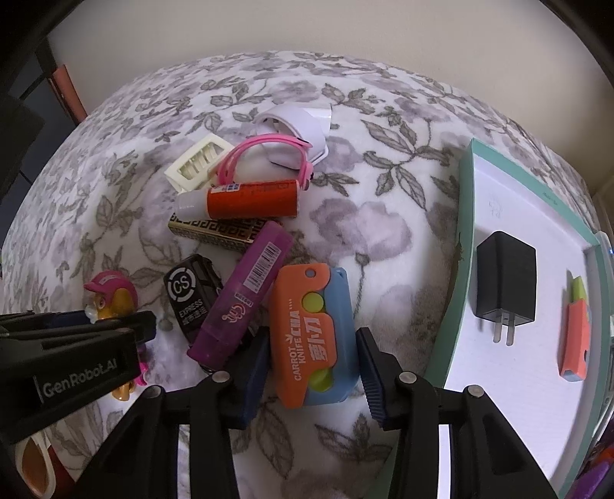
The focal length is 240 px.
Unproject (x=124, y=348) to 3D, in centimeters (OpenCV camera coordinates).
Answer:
(-6.6, 2.8, 6.1)

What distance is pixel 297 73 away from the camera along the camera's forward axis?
0.248 meters

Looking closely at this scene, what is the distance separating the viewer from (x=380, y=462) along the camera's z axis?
95mm

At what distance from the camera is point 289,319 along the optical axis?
106 millimetres

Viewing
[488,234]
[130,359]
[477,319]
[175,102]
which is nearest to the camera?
[130,359]

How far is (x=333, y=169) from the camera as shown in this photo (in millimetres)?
169

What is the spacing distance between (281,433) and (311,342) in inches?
2.29

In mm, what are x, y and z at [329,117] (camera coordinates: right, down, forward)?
(14, -119, 157)

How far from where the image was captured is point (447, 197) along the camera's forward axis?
0.159m

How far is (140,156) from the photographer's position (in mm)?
195

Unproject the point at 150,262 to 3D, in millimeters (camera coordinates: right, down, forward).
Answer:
(-118, -6, 144)

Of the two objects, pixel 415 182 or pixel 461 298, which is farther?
pixel 415 182

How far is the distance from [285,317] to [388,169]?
5.53 inches

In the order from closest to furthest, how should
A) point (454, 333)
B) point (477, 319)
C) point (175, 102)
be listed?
1. point (454, 333)
2. point (477, 319)
3. point (175, 102)

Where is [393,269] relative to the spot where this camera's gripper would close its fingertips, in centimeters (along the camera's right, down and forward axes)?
(4.8, -3.7, 0.9)

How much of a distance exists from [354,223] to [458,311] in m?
0.085

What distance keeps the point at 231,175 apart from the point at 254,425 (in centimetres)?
15.0

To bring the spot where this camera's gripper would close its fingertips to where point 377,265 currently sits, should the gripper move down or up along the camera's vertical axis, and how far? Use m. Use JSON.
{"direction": "up", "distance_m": 0.040}

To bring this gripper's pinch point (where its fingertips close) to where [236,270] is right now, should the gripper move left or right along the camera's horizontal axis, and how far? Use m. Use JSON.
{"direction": "left", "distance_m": 0.038}

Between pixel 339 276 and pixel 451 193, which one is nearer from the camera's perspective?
pixel 339 276

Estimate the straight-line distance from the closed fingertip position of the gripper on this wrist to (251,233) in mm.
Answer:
68

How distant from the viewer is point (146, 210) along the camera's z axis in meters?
0.162

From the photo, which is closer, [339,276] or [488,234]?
[339,276]

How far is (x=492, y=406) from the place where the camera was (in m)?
0.052

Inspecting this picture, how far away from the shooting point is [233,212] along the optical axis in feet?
0.398

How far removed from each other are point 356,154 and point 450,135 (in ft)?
0.408

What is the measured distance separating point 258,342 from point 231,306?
0.80 inches
